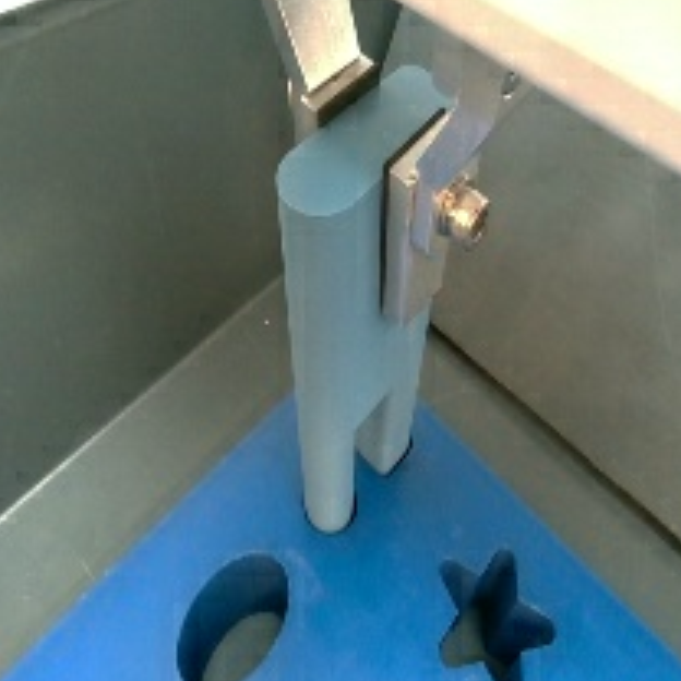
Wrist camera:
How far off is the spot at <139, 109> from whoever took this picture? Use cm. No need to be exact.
Approx. 25 centimetres
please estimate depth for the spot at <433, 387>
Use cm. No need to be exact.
Approx. 31 centimetres
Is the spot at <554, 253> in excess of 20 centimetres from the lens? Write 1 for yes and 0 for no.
1
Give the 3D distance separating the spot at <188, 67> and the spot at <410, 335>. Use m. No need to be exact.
Approx. 0.17 metres
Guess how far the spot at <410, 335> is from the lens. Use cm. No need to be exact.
Approx. 17 centimetres
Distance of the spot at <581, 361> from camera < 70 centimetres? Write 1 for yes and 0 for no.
1
